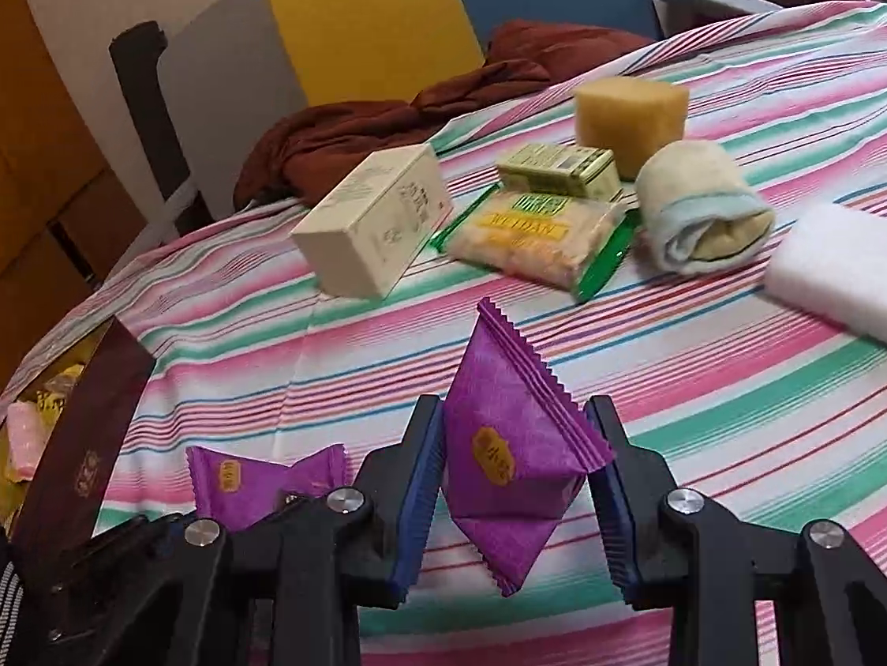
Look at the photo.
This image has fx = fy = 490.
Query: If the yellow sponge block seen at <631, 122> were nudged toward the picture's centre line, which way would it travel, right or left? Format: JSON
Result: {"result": "left"}
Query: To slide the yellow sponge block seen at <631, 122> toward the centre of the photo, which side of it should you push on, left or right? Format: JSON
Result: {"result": "right"}
